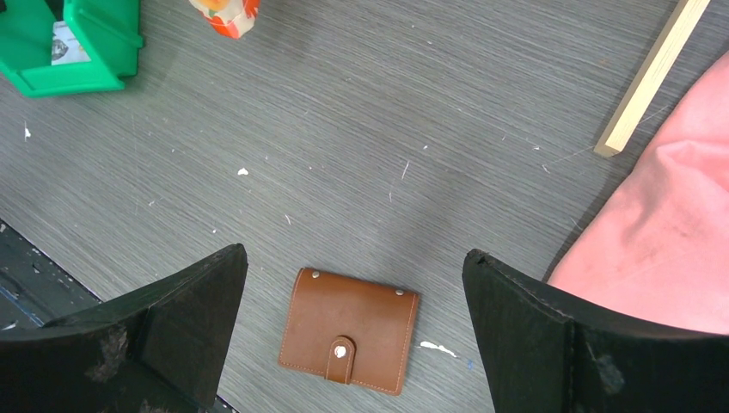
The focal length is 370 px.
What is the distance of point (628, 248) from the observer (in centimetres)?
24.6

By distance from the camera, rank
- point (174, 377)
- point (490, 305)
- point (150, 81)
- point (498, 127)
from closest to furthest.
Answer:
point (174, 377) → point (490, 305) → point (498, 127) → point (150, 81)

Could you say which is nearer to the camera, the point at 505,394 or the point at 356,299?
the point at 505,394

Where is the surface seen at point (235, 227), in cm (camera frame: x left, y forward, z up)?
(11.7, 35.0, -1.5)

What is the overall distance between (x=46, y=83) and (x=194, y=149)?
0.162 m

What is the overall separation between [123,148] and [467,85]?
348 millimetres

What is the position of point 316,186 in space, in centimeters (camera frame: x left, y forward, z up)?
(3.9, 33.4, 2.2)

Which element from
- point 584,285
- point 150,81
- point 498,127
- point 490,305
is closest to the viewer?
point 490,305

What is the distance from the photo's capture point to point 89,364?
2.51 inches

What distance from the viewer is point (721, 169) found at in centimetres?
24.0

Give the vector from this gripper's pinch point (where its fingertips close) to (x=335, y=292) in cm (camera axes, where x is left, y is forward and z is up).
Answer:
(1.7, 15.9, -4.9)

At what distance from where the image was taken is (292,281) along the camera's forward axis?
33.3cm

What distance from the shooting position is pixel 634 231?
0.801ft

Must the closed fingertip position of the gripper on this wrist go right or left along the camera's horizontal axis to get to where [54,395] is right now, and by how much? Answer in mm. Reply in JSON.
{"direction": "left", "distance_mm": 45}

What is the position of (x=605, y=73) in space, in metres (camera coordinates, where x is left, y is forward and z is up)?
(-0.190, 0.285, 0.107)

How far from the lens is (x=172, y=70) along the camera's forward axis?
378 millimetres

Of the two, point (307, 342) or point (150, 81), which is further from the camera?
point (150, 81)

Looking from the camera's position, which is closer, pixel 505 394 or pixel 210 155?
pixel 505 394

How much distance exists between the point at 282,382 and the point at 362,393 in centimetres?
7.3

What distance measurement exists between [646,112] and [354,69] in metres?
0.233

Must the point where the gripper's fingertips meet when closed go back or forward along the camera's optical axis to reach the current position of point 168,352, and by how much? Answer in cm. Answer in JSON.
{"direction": "back", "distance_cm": 5.9}

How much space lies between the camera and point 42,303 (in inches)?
15.59

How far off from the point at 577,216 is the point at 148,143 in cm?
40.3

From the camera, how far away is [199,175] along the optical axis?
36.2 cm

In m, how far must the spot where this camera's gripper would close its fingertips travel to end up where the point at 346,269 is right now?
0.176

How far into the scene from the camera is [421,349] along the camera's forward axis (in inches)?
11.95

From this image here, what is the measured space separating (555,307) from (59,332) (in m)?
0.100
